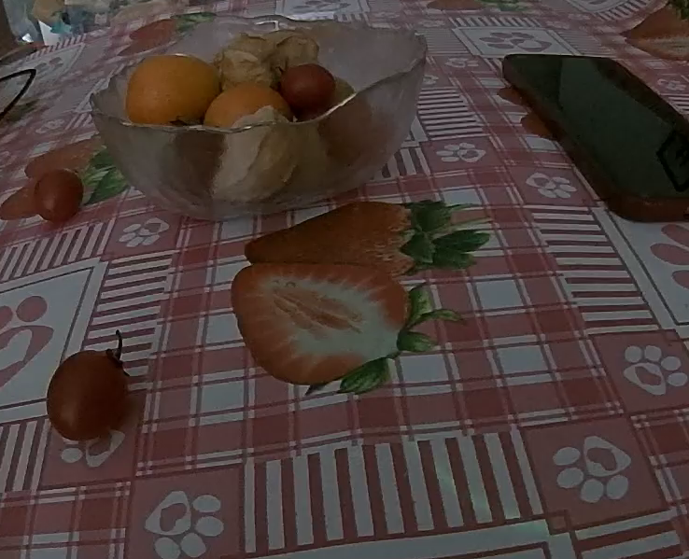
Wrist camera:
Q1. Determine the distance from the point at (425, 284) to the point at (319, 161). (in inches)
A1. 2.1 inches.

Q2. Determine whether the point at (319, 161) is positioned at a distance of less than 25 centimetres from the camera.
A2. Yes.

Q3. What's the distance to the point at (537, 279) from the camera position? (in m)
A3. 0.170 metres.

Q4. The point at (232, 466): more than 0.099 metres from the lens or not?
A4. Yes.

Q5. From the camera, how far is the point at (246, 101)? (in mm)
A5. 203 millimetres.

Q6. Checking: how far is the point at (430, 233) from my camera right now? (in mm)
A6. 191 millimetres.

